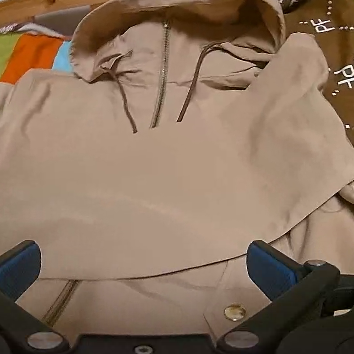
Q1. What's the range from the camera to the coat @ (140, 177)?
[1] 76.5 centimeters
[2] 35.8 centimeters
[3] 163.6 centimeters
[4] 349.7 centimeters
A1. [2] 35.8 centimeters

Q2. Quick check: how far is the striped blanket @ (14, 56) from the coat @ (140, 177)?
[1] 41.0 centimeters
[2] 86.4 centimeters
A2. [1] 41.0 centimeters

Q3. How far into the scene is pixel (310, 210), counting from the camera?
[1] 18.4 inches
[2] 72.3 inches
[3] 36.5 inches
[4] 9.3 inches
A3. [4] 9.3 inches

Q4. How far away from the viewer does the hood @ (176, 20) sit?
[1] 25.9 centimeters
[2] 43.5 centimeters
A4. [2] 43.5 centimeters

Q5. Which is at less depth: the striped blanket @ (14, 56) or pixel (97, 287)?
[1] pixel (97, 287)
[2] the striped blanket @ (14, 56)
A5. [1] pixel (97, 287)

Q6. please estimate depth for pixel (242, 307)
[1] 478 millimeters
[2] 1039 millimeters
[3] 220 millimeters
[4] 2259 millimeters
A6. [3] 220 millimeters

